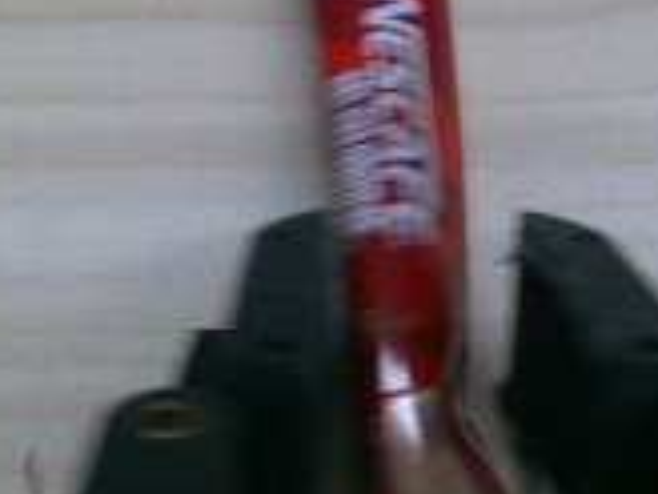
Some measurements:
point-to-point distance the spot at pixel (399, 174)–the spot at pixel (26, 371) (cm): 6
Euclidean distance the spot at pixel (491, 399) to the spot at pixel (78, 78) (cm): 8
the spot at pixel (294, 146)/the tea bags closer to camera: No tea bags in view.
